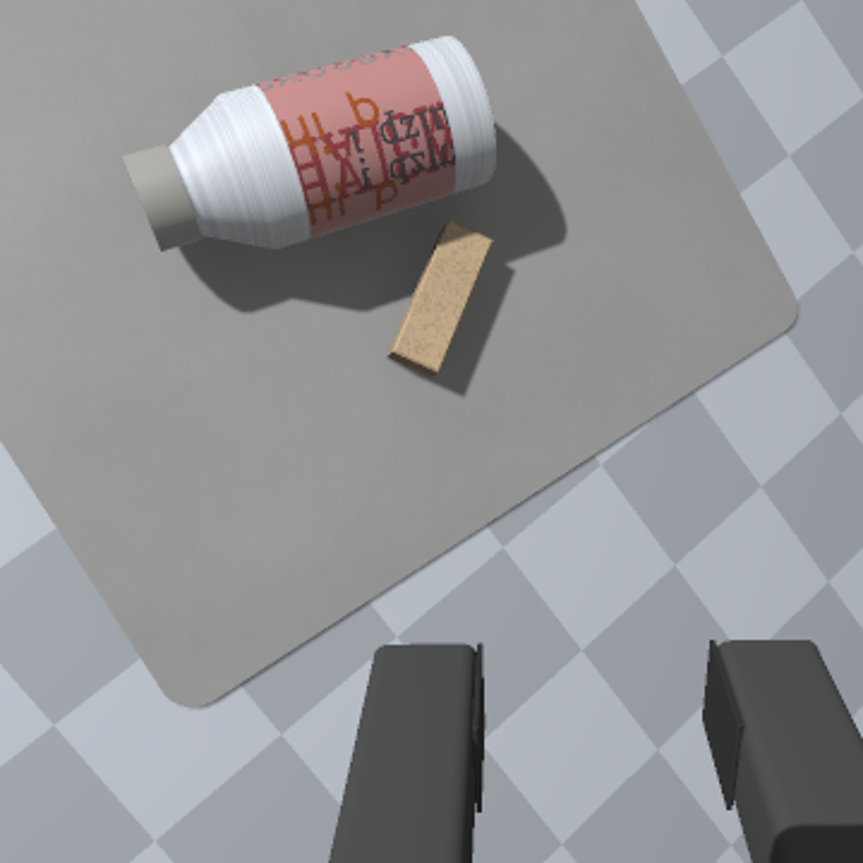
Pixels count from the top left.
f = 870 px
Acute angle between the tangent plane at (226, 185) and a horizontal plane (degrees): 36°
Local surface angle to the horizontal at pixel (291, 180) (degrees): 31°
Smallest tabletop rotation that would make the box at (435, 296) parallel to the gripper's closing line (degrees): 67°
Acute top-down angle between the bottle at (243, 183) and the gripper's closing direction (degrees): 22°
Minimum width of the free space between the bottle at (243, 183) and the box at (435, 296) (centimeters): 0.8 centimetres
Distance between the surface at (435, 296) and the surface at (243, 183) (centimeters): 7.5 centimetres
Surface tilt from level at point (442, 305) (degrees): 0°
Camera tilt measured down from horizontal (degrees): 78°
